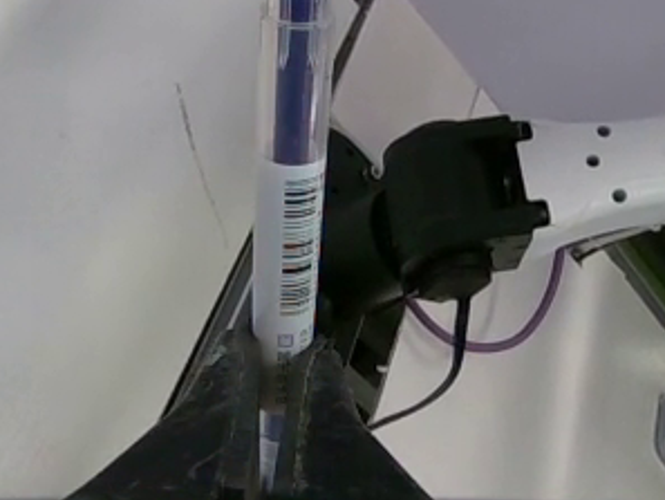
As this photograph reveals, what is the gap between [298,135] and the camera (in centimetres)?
11.3

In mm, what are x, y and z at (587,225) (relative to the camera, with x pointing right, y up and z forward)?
(128, 12, 443)

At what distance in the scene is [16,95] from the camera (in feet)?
1.406

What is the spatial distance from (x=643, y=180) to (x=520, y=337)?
0.261 metres

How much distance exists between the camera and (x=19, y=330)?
390 mm

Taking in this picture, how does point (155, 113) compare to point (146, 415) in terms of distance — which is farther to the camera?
point (155, 113)

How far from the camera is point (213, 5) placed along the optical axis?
0.561m

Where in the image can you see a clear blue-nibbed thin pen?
(292, 167)

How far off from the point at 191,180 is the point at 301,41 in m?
0.397

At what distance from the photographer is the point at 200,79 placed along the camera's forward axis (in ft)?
1.740

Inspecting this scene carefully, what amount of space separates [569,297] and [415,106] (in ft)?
0.797

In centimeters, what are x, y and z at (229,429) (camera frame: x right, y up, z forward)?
(-1.2, -2.1, 10.1)

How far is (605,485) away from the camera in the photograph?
744 mm

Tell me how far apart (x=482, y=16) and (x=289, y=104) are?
25.79 inches

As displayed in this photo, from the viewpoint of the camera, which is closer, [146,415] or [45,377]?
[45,377]

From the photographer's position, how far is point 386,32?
2.297 feet

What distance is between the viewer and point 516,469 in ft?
2.132

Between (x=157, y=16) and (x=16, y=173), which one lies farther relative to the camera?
(x=157, y=16)
